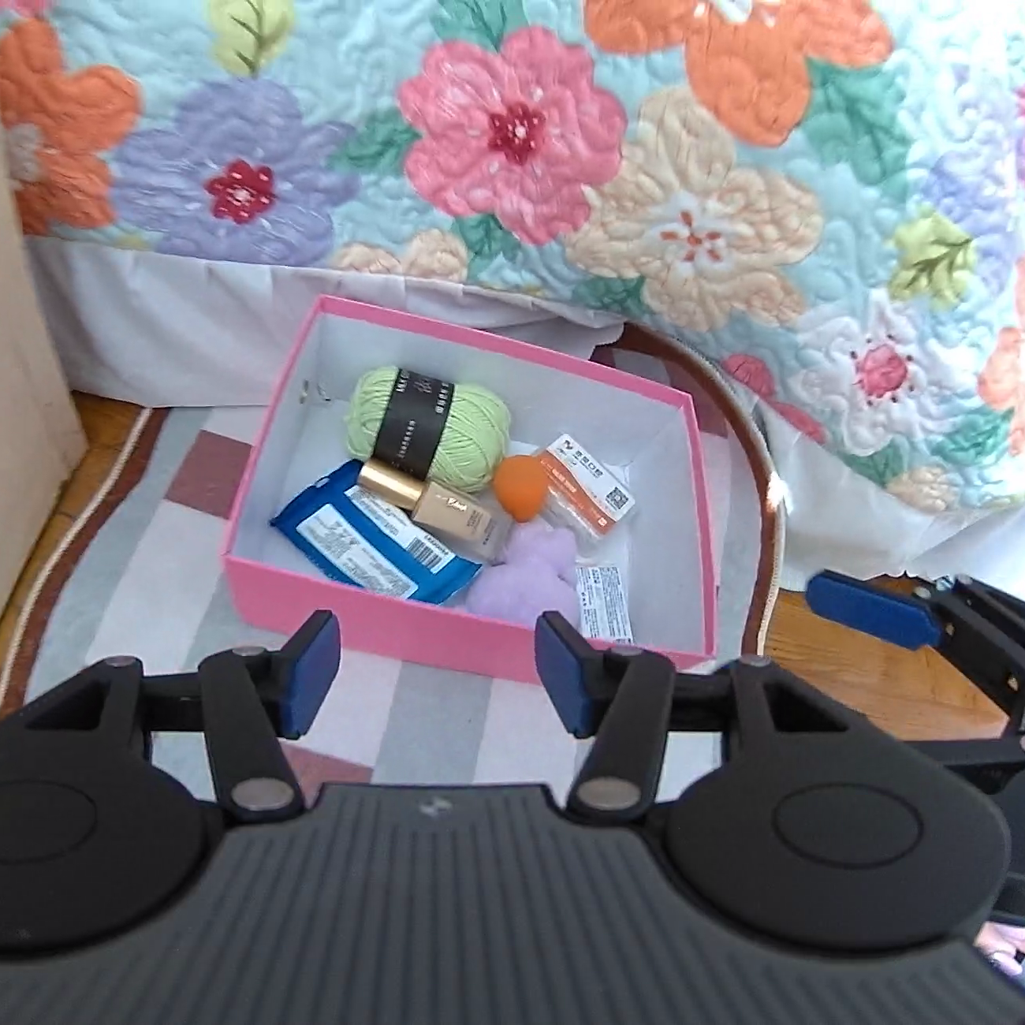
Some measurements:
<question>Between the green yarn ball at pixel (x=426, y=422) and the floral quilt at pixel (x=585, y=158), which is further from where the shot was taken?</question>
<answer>the green yarn ball</answer>
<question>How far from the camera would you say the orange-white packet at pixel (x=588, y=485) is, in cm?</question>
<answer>44.4 centimeters</answer>
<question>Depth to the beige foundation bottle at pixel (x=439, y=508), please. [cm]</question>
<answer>40.4 centimeters</answer>
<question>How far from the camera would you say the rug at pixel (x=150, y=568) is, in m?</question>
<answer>0.376 meters</answer>
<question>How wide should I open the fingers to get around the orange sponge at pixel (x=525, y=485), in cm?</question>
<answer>4.2 centimeters</answer>
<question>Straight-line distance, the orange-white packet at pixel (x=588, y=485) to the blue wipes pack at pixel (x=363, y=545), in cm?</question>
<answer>17.8 centimeters</answer>
